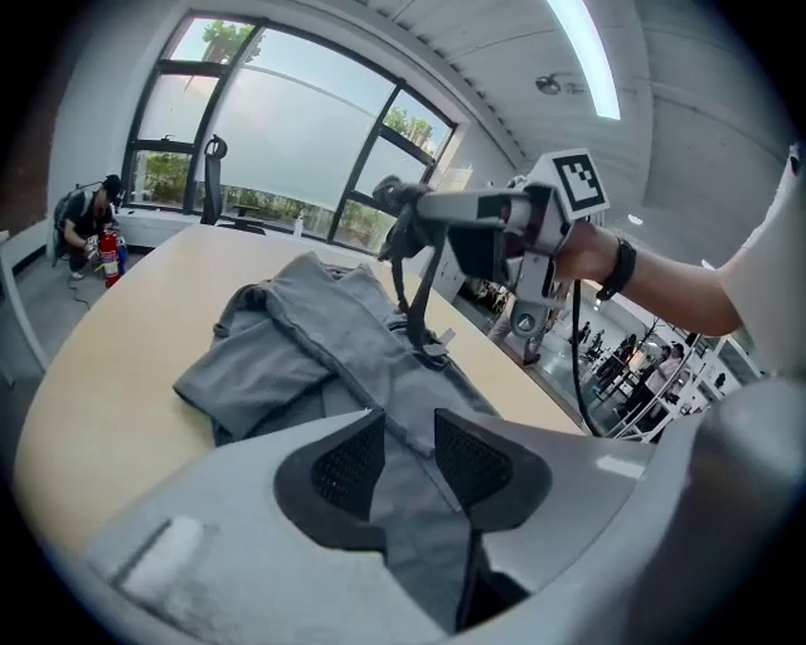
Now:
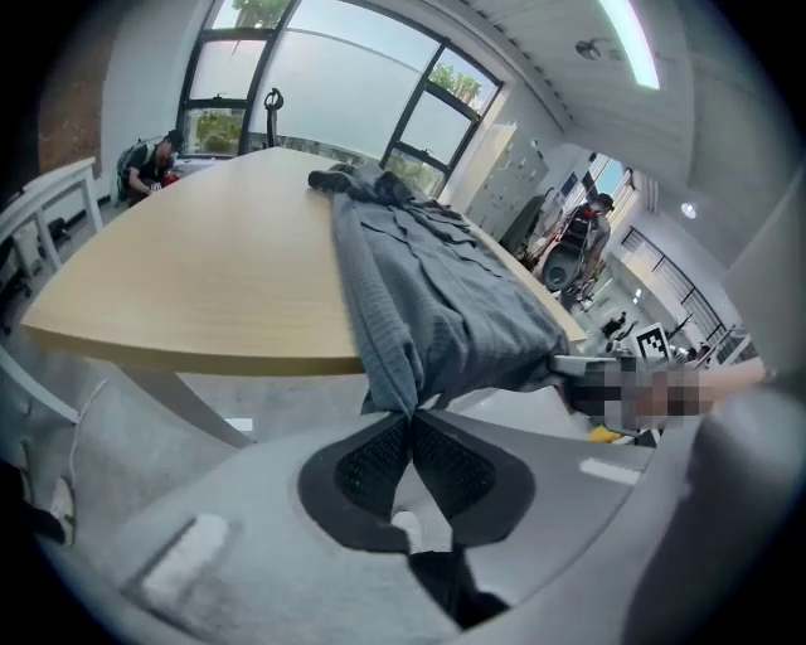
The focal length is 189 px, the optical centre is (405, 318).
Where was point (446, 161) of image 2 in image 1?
hidden
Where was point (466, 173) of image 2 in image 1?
hidden
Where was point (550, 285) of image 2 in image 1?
[520, 332]
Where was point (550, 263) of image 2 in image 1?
[518, 310]
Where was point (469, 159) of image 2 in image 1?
hidden
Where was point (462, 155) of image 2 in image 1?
hidden
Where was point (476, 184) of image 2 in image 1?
hidden
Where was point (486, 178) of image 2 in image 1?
hidden
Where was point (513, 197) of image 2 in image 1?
hidden
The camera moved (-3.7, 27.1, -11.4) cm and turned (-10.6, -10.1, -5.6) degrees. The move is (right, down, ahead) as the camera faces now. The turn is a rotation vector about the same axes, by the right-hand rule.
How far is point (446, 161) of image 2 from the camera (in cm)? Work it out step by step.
In image 1: hidden, so can't triangulate
Estimated depth ≈ 208.5 cm
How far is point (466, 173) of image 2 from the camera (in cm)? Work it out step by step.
In image 1: hidden, so can't triangulate
Estimated depth ≈ 192.9 cm
